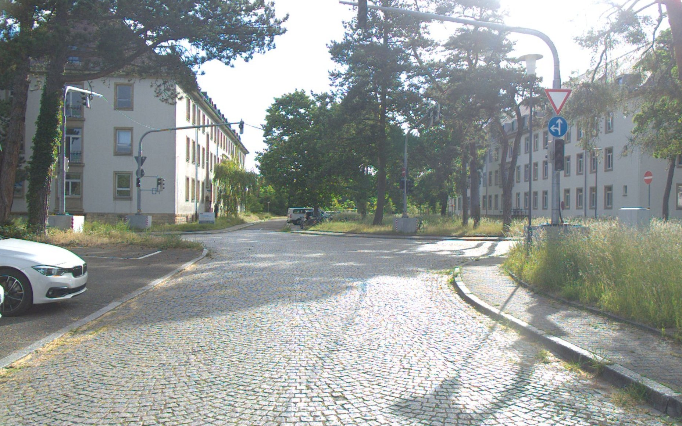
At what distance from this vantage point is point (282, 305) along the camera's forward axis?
967cm

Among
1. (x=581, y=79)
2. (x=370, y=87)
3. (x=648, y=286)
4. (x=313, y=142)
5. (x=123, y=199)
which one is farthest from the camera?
(x=313, y=142)

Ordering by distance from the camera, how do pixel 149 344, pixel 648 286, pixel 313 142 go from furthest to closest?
pixel 313 142 > pixel 648 286 > pixel 149 344

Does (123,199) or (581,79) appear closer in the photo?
(581,79)

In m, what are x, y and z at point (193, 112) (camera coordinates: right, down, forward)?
(-14.27, -9.28, 57.78)

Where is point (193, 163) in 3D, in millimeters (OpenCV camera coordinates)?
(-14052, -4540, 56737)

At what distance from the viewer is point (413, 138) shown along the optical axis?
4222 cm

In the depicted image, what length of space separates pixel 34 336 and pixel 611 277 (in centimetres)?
855

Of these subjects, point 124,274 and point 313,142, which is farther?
point 313,142

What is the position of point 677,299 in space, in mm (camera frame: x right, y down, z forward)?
(4294, 1048, 7526)

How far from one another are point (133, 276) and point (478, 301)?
26.1ft

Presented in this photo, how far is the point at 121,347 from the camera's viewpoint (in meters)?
6.91

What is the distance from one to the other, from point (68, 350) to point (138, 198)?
113ft

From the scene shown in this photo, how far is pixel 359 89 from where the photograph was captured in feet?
145

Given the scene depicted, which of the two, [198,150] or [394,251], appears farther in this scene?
[198,150]

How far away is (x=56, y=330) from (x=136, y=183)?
42831 millimetres

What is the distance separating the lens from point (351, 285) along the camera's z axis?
1241 centimetres

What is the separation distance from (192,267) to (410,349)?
1124 cm

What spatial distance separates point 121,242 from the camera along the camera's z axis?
22.0m

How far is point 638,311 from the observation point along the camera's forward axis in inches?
314

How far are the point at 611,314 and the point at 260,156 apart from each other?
5179cm

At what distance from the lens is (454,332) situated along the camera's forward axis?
308 inches

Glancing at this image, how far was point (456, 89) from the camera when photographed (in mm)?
38019
